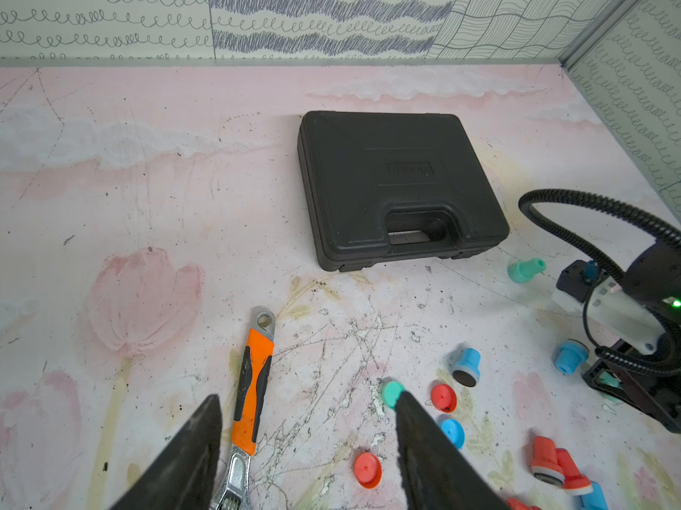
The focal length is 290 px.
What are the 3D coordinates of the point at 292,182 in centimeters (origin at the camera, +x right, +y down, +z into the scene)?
(-6.7, -9.2, 38.1)

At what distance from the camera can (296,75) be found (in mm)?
461

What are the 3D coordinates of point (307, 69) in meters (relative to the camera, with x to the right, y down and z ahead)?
(-0.058, -0.293, 0.473)

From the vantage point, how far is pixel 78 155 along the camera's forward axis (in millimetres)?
311

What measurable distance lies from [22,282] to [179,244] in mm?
148

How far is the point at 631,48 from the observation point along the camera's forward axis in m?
0.658

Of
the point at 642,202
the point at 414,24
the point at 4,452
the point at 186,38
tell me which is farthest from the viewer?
the point at 642,202

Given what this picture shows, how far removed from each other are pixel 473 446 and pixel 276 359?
0.735ft

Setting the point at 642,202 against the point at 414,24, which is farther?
the point at 642,202

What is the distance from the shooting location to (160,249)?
0.301 meters

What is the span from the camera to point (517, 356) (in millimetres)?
380

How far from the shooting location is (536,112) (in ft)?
1.965

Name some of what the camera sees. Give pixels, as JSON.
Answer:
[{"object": "loose teal cap", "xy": [392, 393]}]

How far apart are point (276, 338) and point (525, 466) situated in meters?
0.293

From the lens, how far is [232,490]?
239 mm

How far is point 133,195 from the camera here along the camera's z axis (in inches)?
12.31

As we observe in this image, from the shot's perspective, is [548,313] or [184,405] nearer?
[184,405]

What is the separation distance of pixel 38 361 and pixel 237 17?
0.476 metres
